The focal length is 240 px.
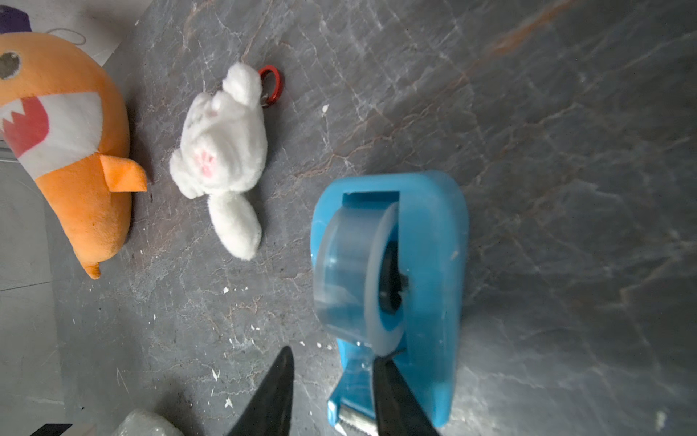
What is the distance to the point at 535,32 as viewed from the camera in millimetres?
92

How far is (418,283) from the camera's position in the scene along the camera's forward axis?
80 mm

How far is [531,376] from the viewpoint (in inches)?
3.81

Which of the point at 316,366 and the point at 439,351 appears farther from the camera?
the point at 316,366

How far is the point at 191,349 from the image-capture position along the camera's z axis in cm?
22.9

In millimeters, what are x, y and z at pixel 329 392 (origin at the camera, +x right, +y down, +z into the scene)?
(-6, 99, 149)

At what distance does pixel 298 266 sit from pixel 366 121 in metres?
0.092

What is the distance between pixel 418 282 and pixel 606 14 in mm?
105

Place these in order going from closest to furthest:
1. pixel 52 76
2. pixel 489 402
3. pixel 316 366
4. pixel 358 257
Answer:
pixel 358 257
pixel 489 402
pixel 316 366
pixel 52 76

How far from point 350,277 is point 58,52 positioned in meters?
0.330

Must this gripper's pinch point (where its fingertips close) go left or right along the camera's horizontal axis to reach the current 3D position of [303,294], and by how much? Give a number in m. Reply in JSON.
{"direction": "left", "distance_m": 0.024}

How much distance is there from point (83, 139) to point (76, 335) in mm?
410

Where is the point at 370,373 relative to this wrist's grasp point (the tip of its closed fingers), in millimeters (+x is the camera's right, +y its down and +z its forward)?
(12, 7, 2)

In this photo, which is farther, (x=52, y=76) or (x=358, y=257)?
(x=52, y=76)

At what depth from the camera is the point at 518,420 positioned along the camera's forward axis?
0.327 ft

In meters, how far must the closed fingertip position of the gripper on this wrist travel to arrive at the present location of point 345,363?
0.015

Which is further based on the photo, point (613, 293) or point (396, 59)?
point (396, 59)

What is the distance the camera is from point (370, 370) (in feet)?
0.321

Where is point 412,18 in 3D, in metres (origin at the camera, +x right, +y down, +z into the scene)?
(0.035, -0.088, 0.115)

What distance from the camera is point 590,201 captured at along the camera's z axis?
86 millimetres

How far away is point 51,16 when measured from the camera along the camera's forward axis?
27.9 cm

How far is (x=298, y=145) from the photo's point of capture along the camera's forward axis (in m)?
0.154

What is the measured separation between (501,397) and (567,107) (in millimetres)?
109

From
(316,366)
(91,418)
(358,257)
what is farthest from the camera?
(91,418)

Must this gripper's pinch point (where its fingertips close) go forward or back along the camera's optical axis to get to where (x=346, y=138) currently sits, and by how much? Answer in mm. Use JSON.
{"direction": "forward", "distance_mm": 41}

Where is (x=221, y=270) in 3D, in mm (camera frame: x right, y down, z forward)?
(-97, 40, 201)

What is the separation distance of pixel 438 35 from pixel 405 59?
0.053 ft
